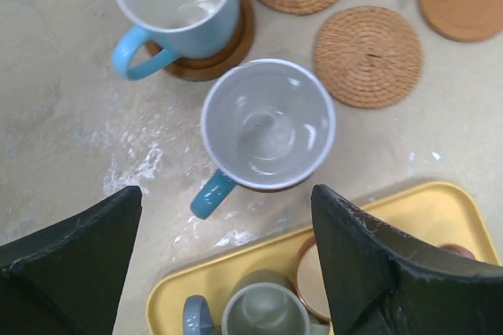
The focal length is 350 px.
Question: Left or right of the claw is the grey cup near [267, 315]?
Options: left | right
Answer: right

Question: Please check if the fingers are aligned to the coaster near [222, 55] within 3 cm.
Options: No | Yes
Answer: No

Question: Along the approach direction, how far is the grey cup near [267, 315] past the fingertips?
Answer: 0.6 cm.

